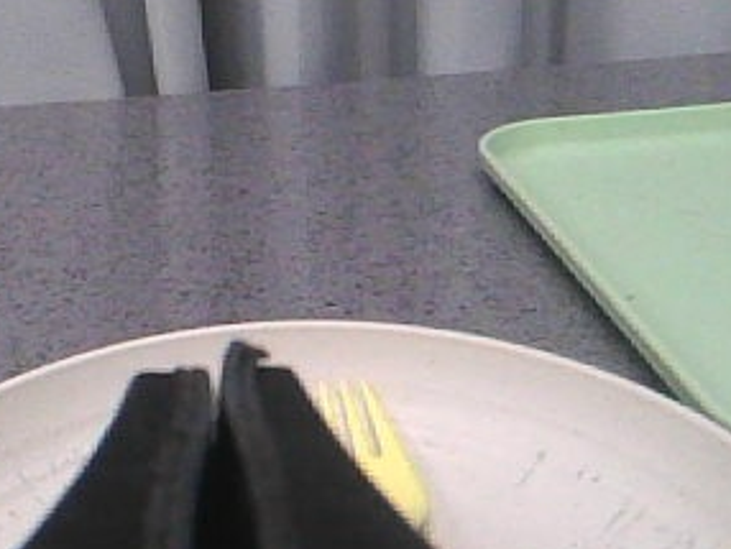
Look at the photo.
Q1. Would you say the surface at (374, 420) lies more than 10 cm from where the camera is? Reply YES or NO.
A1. YES

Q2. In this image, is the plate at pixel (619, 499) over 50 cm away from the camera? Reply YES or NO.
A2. NO

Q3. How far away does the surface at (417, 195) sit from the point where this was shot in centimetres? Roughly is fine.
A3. 49 cm

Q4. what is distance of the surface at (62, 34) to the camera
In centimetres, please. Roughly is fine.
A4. 62 cm

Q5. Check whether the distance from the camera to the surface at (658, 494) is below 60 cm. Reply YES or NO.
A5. YES

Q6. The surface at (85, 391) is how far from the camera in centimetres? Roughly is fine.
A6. 30 cm

